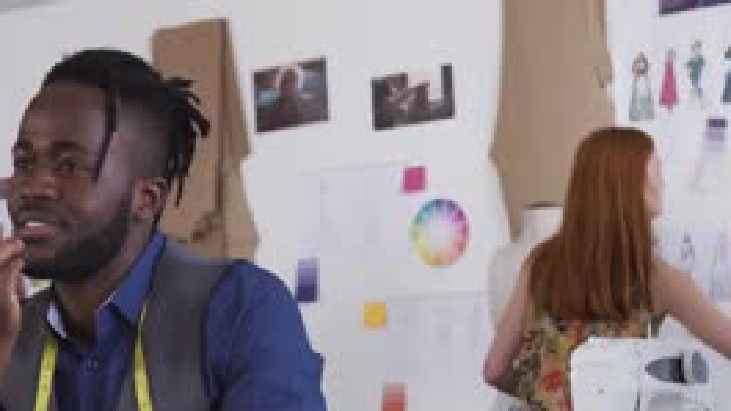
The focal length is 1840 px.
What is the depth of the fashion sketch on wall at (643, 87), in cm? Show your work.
Edge pixels: (640, 52), (640, 122)
Physical span ~ 17.7 cm
Span in pixels = 122 - 52 = 70 px
Depth = focal length * physical span / span in pixels = 1840 * 17.7 / 70 = 465.3 cm
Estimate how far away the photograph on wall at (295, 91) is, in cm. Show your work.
Edge pixels: (252, 95), (328, 95)
Physical span ~ 22.3 cm
Span in pixels = 328 - 252 = 76 px
Depth = focal length * physical span / span in pixels = 1840 * 22.3 / 76 = 539.9 cm
